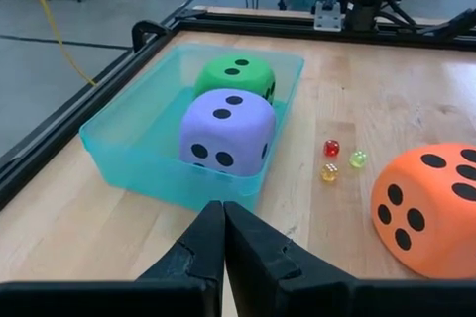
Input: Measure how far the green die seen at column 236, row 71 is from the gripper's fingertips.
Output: 28.5 cm
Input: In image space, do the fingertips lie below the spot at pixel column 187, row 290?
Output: no
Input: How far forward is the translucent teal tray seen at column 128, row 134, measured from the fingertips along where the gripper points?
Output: 27.3 cm
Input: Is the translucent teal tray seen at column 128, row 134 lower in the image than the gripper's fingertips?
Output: no
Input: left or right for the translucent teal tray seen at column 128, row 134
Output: left
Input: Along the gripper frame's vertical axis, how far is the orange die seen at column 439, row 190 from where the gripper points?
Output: down: 4.2 cm
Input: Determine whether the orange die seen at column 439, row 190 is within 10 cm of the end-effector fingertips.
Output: no
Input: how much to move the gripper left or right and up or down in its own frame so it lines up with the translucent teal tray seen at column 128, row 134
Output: left: 8.7 cm and down: 5.1 cm
